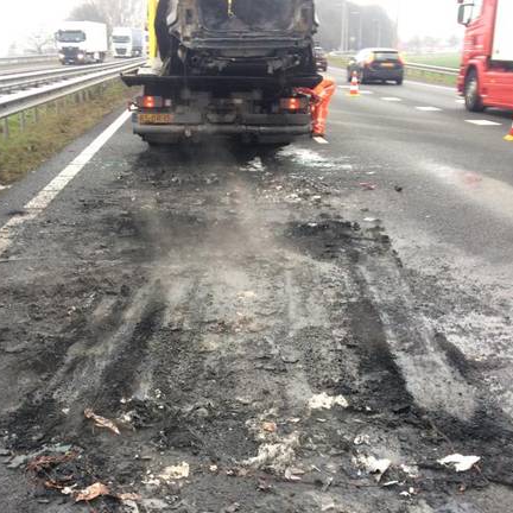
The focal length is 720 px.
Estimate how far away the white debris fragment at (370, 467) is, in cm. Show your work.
Opposite edges: (357, 455), (385, 473)
Real size ≈ 12.9 cm
Apparent size = √((385 - 357)² + (473 - 455)²) = 33 px
Depth = focal length × real size / apparent size = 720 × 12.9 / 33 = 281.5 cm
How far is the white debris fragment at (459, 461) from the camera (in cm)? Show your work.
Opposite edges: (437, 460), (476, 464)
Real size ≈ 15.2 cm
Apparent size = √((476 - 437)² + (464 - 460)²) = 39 px
Depth = focal length × real size / apparent size = 720 × 15.2 / 39 = 280.6 cm
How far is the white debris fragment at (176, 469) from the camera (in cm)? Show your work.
Opposite edges: (158, 477), (190, 466)
Real size ≈ 12.8 cm
Apparent size = √((190 - 158)² + (477 - 466)²) = 34 px
Depth = focal length × real size / apparent size = 720 × 12.8 / 34 = 271.1 cm
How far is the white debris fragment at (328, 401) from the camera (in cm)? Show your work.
Opposite edges: (307, 401), (348, 401)
Real size ≈ 18.5 cm
Apparent size = 348 - 307 = 41 px
Depth = focal length × real size / apparent size = 720 × 18.5 / 41 = 324.9 cm
